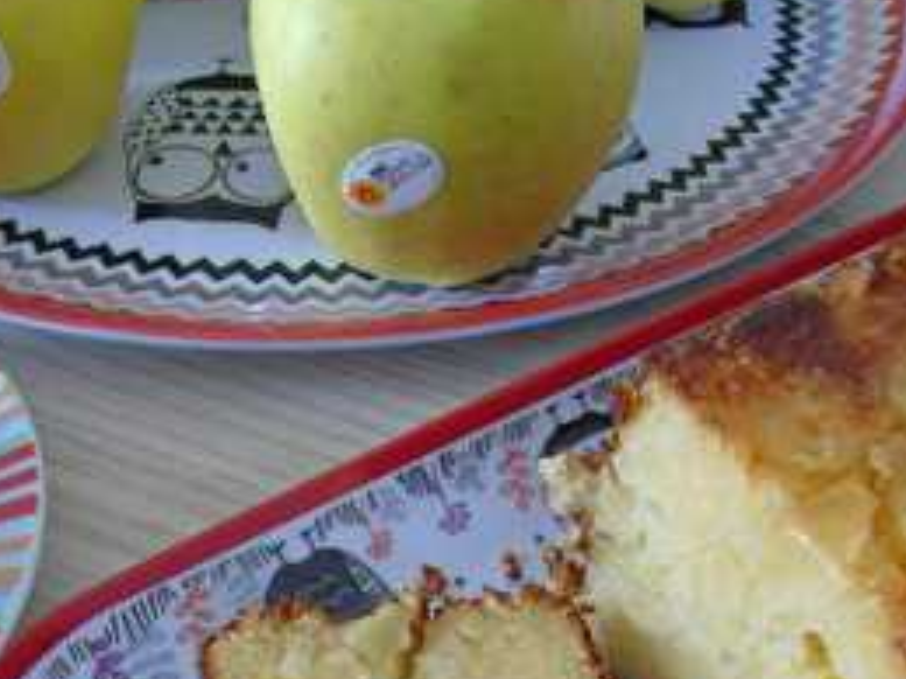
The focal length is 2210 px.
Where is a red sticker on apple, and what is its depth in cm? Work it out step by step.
Position in the image: (393, 180)
Opposite edges: (341, 194), (446, 166)
Size in pixels = √((446 - 341)² + (194 - 166)²) = 109 px
Physical size ≈ 2.1 cm
Depth = focal length · physical size / size in pixels = 2210 · 2.1 / 109 = 42.6 cm
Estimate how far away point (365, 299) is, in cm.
46.1
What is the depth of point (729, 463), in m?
0.366
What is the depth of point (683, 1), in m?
0.523
